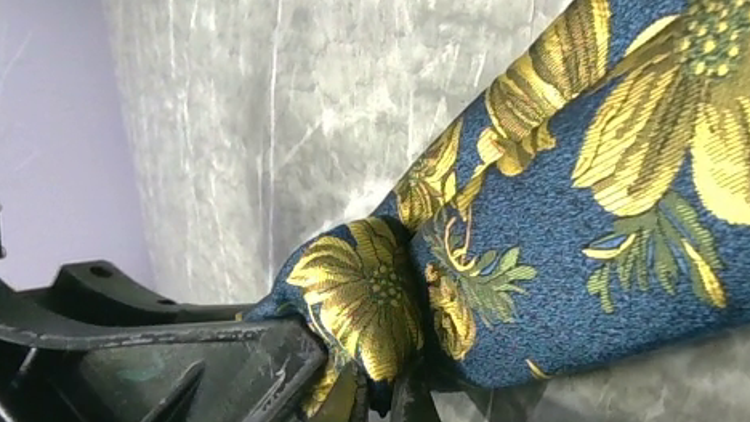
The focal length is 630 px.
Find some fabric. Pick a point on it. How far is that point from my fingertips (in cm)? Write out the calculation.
Where the fingertips would meet: pixel (386, 377), depth ≈ 14.9 cm
Fabric: pixel (681, 172), depth ≈ 7.2 cm
Ahead = object depth - fingertip depth = 7.2 - 14.9 = -7.7 cm
Right of the fingertips ≈ 3.7 cm
Down from the fingertips ≈ -3.3 cm
Straight-line distance = √(ahead² + right² + down²) = √((-7.7)² + 3.7² + (-3.3)²) = 9.2 cm
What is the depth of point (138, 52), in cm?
41.0
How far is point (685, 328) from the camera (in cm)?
7.9
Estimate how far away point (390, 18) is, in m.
0.141
